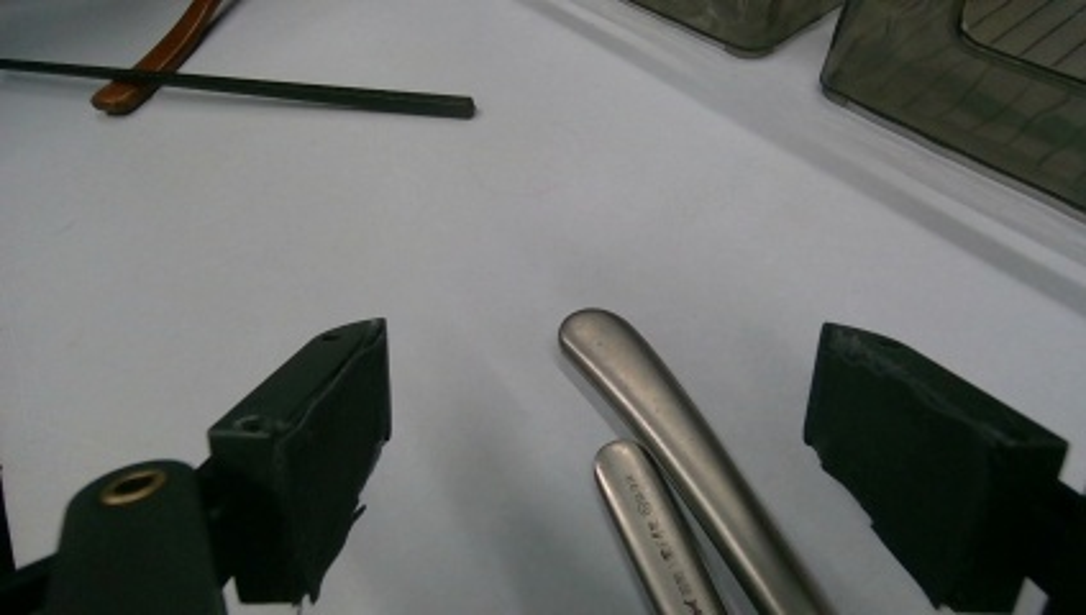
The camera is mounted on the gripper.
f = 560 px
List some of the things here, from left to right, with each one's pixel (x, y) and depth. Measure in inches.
brown wooden utensil: [116, 98]; 8.9 in
black stick: [377, 101]; 8.3 in
silver metal utensil handle: [605, 347]; 5.4 in
silver metal utensil handle: [659, 541]; 4.3 in
transparent gray plastic tray: [1000, 85]; 5.8 in

